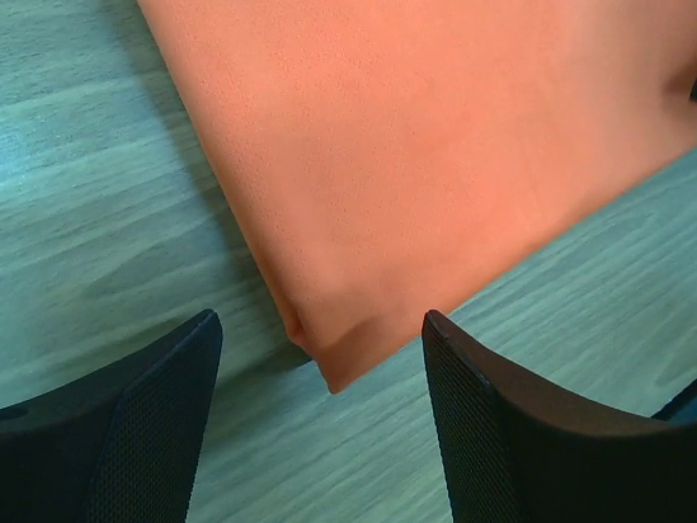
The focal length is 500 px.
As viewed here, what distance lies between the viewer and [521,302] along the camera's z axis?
0.226 meters

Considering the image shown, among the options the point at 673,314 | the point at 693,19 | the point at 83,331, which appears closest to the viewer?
the point at 83,331

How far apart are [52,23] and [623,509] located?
16.2 centimetres

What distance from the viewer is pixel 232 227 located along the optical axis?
16.0cm

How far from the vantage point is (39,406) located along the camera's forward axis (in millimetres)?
78

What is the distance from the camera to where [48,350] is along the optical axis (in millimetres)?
138

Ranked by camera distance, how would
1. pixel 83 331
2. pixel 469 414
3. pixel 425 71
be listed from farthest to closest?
1. pixel 425 71
2. pixel 83 331
3. pixel 469 414

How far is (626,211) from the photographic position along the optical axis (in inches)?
10.08

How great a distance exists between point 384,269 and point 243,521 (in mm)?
100

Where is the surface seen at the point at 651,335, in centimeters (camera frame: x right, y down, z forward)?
(16.8, 4.1, 27.7)

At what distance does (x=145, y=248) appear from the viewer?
14.8 centimetres

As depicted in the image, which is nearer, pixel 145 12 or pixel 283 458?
pixel 145 12

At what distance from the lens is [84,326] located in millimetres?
142

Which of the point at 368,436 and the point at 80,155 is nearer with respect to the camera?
the point at 80,155

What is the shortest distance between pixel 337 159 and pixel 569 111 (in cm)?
11.1

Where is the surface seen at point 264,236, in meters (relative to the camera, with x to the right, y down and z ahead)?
(-0.025, -0.007, 0.149)

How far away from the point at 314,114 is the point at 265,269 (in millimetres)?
50

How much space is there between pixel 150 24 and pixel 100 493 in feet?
0.387

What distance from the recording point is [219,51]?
0.452ft

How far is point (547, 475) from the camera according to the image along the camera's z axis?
2.41 inches

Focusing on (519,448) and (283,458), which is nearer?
(519,448)

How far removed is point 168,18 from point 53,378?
105 mm

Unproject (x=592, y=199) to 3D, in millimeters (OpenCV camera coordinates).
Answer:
(107, -27, 218)
